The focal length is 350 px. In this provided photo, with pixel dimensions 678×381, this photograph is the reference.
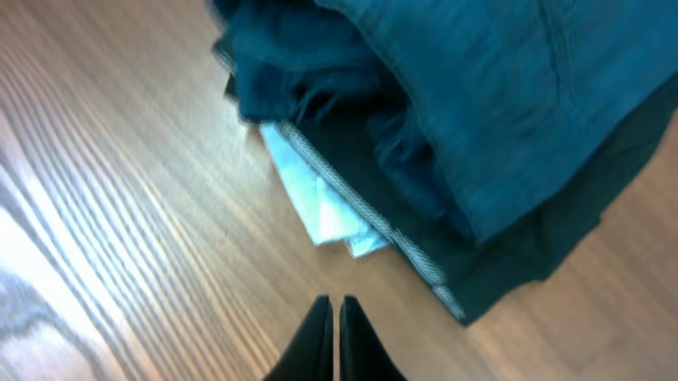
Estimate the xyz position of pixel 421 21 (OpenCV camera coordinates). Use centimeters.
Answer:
(2.9, -6.0, 12.1)

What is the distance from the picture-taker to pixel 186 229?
10.17 inches

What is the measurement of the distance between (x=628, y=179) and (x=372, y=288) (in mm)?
198

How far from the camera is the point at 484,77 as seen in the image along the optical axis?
0.145 metres

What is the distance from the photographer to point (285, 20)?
0.475ft

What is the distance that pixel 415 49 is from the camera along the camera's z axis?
12.3 cm

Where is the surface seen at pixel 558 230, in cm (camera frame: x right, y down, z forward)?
(14.9, 2.6, 23.2)

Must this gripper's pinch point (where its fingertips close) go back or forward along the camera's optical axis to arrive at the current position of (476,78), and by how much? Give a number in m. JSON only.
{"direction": "forward", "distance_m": 0.048}

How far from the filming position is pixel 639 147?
0.239 metres

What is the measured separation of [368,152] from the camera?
210 mm

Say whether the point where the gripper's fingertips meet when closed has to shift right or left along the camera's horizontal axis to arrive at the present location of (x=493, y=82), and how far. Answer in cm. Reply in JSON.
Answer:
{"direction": "right", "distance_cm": 6.8}

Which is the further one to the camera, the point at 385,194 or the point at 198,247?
the point at 198,247

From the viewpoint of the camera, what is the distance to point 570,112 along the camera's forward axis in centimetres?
19.2

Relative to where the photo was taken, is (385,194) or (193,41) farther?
(193,41)

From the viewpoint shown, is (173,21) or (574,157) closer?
(574,157)

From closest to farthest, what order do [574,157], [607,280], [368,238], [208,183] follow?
[574,157] < [368,238] < [208,183] < [607,280]

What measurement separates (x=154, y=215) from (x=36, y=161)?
0.096 meters

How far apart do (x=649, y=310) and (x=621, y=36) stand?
230mm

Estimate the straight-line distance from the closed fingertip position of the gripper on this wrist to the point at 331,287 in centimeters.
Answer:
17.3

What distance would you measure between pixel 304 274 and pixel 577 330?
228 mm

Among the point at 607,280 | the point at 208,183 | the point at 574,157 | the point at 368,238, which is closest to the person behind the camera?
the point at 574,157

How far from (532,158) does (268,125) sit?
0.558 ft

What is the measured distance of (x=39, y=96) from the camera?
25.9 centimetres

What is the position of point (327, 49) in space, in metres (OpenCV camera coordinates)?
(-0.005, -0.060, 0.145)

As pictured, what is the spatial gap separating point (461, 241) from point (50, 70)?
32.7 centimetres

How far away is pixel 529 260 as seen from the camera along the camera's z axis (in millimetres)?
227

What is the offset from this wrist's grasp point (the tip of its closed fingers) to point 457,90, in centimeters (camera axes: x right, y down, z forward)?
(4.9, -7.5, 4.5)
